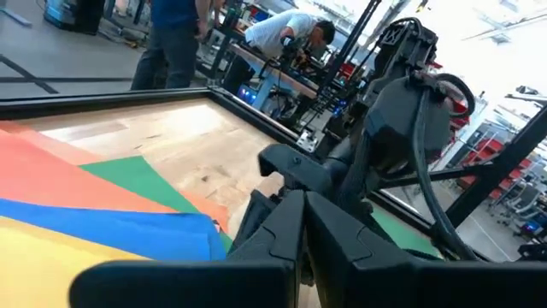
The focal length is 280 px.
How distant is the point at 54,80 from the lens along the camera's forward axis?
2.178m

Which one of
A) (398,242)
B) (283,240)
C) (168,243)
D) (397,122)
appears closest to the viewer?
(283,240)

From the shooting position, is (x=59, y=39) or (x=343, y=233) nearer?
(x=343, y=233)

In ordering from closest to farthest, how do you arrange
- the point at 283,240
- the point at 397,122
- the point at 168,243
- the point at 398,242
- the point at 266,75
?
the point at 283,240 → the point at 397,122 → the point at 168,243 → the point at 398,242 → the point at 266,75

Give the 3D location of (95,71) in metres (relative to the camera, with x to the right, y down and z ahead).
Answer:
(-1.764, -0.830, 2.683)

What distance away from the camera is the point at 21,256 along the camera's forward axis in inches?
7.95

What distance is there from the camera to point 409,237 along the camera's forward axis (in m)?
0.644

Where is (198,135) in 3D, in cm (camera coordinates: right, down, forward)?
(-14.9, -4.0, 53.9)

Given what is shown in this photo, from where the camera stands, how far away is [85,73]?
100.21 inches

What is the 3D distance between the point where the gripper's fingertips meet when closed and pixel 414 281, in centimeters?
7.3

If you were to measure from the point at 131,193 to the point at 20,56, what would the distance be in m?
2.860

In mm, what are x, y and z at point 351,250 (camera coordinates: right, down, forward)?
(17, 21, 62)

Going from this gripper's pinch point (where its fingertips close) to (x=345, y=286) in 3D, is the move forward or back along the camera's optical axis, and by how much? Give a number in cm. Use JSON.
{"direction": "back", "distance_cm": 4.8}

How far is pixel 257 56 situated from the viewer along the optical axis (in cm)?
224.1

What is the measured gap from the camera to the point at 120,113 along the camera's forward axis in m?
0.462

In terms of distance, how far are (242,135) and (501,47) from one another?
460.9cm

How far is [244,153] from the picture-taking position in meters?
0.574

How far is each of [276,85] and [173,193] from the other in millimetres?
2085

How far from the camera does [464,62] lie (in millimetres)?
3936

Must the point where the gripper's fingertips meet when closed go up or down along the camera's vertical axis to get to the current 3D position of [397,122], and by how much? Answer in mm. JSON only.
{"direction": "up", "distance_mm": 44}

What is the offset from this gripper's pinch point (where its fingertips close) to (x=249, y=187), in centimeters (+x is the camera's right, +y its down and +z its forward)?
(-5.4, 3.3, 35.4)

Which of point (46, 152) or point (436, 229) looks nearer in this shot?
point (46, 152)

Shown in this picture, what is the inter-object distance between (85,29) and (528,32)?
18.327 ft

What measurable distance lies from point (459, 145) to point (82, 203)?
4.472m

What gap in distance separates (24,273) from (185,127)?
14.87 inches

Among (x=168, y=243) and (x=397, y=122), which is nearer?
(x=397, y=122)

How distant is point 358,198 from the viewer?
23.3 cm
